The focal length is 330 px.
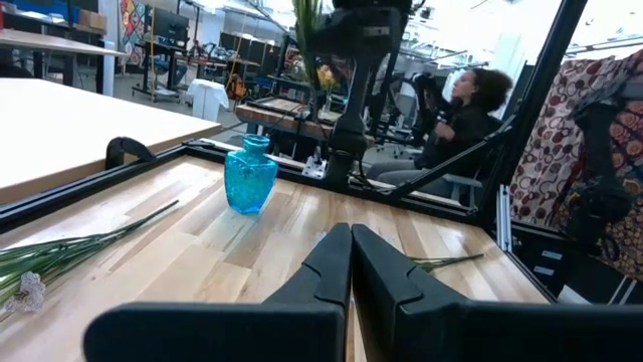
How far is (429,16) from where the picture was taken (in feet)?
16.499

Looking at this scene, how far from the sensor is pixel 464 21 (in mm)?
4880

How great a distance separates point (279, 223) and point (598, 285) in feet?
8.927

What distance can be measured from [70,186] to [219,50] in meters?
5.283

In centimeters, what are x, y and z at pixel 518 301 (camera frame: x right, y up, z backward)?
(29.6, -17.8, -48.9)

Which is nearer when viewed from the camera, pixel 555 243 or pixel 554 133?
pixel 555 243

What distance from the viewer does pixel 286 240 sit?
503 millimetres

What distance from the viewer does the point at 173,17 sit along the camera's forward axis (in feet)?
16.180

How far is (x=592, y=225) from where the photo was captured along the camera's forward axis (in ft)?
2.445

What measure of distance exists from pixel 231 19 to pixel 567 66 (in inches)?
177.56

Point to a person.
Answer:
(467, 121)

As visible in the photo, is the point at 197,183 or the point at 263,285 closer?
the point at 263,285

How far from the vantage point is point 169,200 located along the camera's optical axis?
0.533 m

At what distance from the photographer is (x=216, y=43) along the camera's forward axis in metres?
5.151

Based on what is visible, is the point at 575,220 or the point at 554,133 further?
the point at 554,133

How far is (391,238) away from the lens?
0.594 meters

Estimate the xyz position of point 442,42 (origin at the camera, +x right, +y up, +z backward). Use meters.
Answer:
(1.855, 2.200, -5.047)

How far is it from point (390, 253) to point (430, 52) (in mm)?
5711
